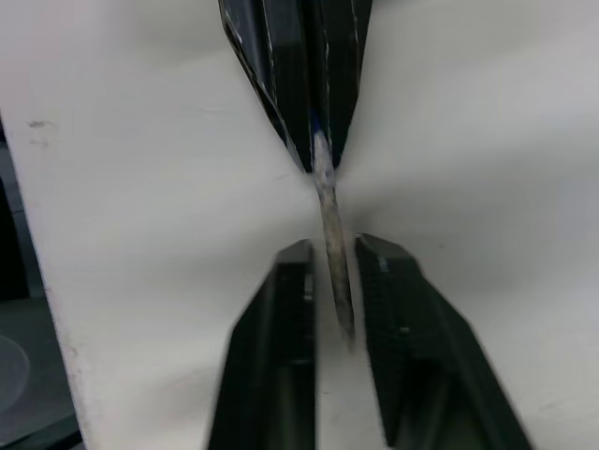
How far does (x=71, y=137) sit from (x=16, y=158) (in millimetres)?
17

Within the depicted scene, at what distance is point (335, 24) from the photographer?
77 millimetres

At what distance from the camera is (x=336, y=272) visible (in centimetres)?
9.7

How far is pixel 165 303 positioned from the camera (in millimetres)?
102

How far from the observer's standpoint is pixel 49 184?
0.106 meters

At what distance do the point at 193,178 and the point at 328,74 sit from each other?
0.049 meters

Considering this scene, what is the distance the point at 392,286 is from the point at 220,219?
5.4 cm

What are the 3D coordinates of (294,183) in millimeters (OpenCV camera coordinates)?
(-1, -11, 105)

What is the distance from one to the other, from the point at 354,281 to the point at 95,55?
0.102m

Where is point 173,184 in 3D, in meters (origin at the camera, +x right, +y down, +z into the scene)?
(-0.036, -0.011, 0.106)

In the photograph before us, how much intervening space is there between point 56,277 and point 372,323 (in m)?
0.088

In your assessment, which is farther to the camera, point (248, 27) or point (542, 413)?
point (542, 413)

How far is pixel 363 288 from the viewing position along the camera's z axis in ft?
0.309

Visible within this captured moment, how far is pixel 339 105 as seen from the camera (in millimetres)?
86

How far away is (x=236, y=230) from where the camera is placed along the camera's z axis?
0.340 feet

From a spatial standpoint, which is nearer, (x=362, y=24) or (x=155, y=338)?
(x=362, y=24)

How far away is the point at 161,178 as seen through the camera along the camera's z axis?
0.348 feet

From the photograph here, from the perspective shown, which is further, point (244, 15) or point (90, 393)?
point (90, 393)

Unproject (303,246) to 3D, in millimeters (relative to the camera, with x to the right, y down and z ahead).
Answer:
(1, 6, 95)

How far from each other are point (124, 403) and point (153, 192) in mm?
59

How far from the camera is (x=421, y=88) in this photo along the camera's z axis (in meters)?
0.108
